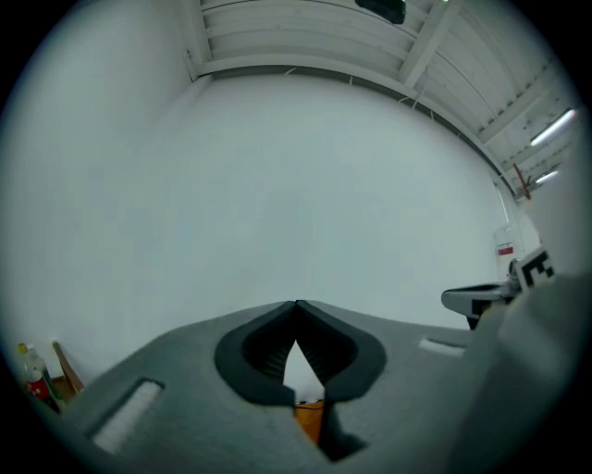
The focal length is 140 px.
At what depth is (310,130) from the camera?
602mm

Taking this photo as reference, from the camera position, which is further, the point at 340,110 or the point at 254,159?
the point at 340,110

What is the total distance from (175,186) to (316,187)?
0.60 metres

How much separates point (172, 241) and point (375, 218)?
0.78 meters

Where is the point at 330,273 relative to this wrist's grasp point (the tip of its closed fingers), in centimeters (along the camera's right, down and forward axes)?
(10.9, 7.9, 33.9)

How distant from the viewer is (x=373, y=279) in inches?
17.92

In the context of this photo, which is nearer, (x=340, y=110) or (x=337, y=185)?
(x=337, y=185)

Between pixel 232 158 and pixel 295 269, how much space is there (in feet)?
1.70

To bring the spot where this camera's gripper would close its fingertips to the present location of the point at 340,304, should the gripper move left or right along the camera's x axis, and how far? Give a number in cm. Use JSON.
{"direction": "right", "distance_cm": 14.3}

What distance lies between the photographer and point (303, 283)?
43.5 centimetres

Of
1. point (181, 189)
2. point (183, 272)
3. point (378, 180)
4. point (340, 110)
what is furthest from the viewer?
point (340, 110)

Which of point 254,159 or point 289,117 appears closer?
point 254,159

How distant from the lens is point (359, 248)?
478 mm

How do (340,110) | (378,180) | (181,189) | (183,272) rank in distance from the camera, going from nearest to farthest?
(183,272) < (181,189) < (378,180) < (340,110)

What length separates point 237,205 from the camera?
1.565 feet

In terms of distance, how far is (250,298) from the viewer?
408mm

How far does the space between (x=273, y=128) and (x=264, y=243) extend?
57.0 cm

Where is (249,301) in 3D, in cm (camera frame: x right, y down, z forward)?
(-14.6, 21.3, 40.5)

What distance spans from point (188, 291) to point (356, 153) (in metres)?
0.90

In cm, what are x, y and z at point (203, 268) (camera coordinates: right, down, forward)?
(-31.0, 11.4, 41.3)

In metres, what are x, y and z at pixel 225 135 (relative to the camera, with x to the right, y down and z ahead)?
(-0.342, -0.480, 0.556)

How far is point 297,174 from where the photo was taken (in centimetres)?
52.9

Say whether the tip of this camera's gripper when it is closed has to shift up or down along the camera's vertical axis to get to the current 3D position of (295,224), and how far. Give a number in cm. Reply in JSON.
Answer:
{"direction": "up", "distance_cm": 8.6}

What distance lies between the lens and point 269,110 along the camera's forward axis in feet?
2.06

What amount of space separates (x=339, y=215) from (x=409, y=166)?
582 millimetres

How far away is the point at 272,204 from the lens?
490mm

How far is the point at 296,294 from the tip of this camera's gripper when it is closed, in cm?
34.5
